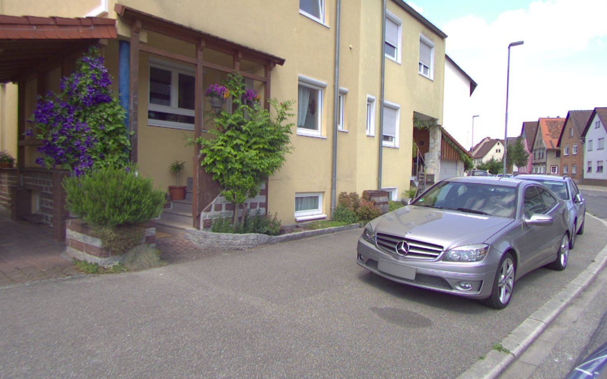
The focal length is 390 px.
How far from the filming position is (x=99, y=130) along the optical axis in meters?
5.31

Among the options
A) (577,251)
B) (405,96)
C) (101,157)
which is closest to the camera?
(101,157)

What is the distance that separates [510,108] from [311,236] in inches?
714

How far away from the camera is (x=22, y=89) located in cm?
798

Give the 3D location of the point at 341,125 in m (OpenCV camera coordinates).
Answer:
(1.02, -1.70, 10.65)

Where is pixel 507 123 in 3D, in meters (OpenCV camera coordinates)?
(10.92, -3.42, 21.49)

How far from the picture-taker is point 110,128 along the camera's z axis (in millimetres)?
5406

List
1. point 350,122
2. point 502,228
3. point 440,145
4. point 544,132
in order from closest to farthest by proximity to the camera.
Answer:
1. point 502,228
2. point 350,122
3. point 440,145
4. point 544,132

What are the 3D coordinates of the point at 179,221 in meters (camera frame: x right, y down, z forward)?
(-2.33, 0.59, 7.13)

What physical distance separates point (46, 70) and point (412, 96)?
11.1m

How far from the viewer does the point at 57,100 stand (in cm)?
523

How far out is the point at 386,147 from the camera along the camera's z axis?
12.5 metres

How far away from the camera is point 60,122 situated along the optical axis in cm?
523

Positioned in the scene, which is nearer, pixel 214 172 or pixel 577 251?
pixel 214 172

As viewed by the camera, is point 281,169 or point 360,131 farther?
point 360,131

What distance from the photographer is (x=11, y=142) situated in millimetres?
9154

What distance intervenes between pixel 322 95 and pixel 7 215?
26.0 ft

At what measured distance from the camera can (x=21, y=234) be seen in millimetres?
6607

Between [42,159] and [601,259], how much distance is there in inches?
367

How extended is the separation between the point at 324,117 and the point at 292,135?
146 centimetres

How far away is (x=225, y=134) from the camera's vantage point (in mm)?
6938

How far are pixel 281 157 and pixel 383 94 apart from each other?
4.89 m
